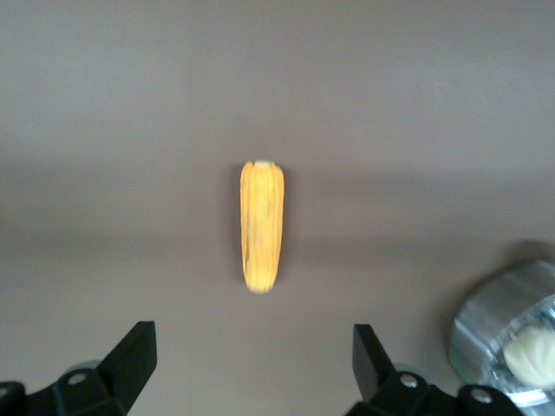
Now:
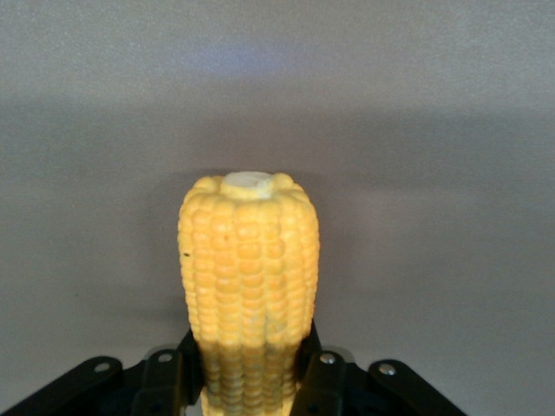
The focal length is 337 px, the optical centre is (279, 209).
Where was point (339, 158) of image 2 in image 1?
[288, 156]
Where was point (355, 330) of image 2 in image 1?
[298, 226]
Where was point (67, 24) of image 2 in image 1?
[200, 114]
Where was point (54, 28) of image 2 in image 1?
[196, 115]
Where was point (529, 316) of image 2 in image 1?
[366, 220]
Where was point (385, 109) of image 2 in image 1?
[302, 140]
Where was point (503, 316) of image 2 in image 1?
[356, 220]
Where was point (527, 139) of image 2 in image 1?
[352, 150]
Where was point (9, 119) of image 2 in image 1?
[176, 143]
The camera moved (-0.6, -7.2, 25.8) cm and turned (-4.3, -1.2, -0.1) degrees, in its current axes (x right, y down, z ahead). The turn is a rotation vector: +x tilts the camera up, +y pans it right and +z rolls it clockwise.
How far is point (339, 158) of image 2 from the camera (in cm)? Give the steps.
In image 1: (288, 156)
Lens distortion: small
With the camera's turn undone = (288, 156) rotated by (4.3, 1.2, 0.1) degrees = (295, 130)
Shift in x = 295 − 339 = -44 px
Pixels from centre = 295 − 279 = 16 px
Depth = (focal length × move right − pixels from centre × move ahead) / shift = (337 × (-0.6) − 16 × 25.8) / (-44) = (-202.2 − 412.8) / (-44) = -615 / (-44) = 14.0 cm
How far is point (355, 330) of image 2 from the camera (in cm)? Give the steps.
In image 1: (298, 226)
Lens distortion: small
With the camera's turn undone = (298, 226) rotated by (4.3, 1.2, 0.1) degrees = (305, 201)
Shift in y = 201 − 330 = -129 px
Pixels from centre = 201 − 209 = -8 px
Depth = (focal length × move down − pixels from centre × move ahead) / shift = (337 × (-7.2) − (-8) × 25.8) / (-129) = (-2426.4 − (-206.4)) / (-129) = -2220 / (-129) = 17.2 cm
